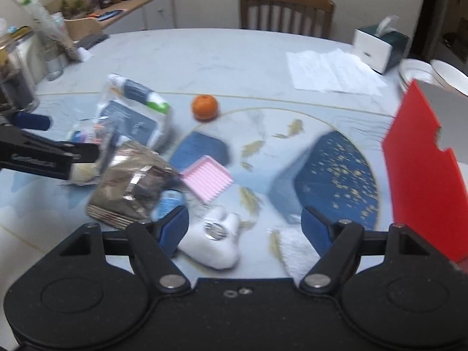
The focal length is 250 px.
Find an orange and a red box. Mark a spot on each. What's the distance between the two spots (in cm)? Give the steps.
Orange: pixel (204, 106), depth ≈ 31.6 cm
Red box: pixel (426, 178), depth ≈ 17.9 cm
Gap in the image plane ≈ 23.4 cm
Depth gap = 31.6 - 17.9 = 13.7 cm
Distance = √(gap in the image plane² + depth gap²) = √(23.4² + 13.7²) = 27.1 cm
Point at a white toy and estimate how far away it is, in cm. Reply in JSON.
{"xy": [214, 240], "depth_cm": 19.1}
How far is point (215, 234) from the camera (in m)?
0.194
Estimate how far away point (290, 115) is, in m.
0.341
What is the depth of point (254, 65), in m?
0.441
